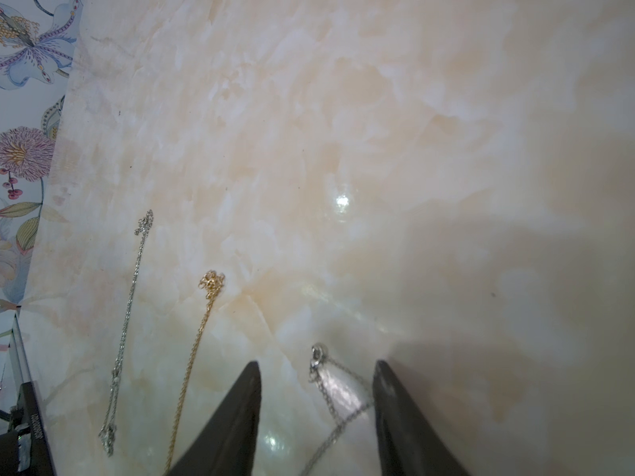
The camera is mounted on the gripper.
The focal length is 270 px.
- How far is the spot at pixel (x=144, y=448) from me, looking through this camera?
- 194 millimetres.
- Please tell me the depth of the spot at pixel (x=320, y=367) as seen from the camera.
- 117 millimetres.
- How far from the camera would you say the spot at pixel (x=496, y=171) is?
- 85 millimetres.
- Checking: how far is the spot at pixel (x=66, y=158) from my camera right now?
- 414 millimetres.
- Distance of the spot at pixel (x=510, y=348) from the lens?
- 80 millimetres.
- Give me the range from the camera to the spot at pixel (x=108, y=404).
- 237 millimetres.
